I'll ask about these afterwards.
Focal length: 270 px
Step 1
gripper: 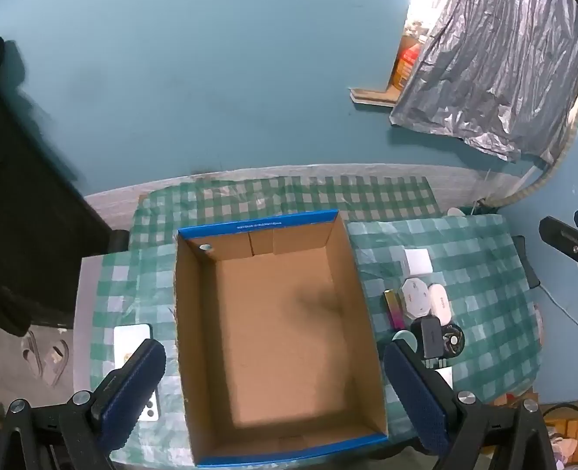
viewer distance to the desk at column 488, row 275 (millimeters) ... 449
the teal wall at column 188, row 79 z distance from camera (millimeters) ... 571
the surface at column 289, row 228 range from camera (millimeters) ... 382
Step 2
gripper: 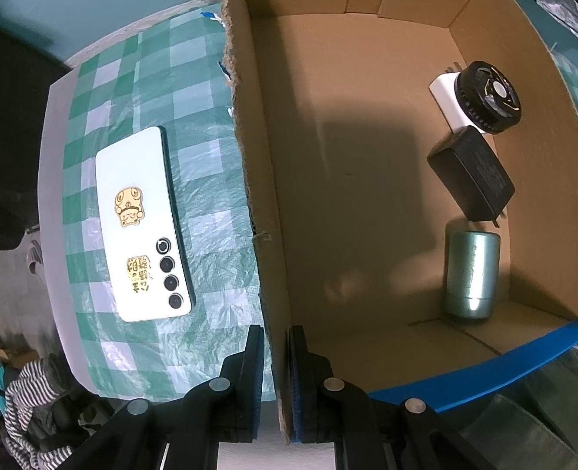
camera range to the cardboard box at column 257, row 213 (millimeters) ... 90
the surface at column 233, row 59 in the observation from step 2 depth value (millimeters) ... 83
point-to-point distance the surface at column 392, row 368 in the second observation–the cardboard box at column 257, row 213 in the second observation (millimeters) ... 110
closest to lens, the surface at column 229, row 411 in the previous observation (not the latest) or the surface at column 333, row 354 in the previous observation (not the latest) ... surface at column 229, row 411 in the previous observation (not the latest)
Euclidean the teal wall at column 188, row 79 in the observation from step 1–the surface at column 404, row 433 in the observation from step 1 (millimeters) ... 880
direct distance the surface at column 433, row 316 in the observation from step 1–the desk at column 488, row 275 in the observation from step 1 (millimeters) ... 208
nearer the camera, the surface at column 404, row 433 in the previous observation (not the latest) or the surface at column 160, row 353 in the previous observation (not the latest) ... surface at column 160, row 353 in the previous observation (not the latest)
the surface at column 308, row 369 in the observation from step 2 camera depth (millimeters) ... 81
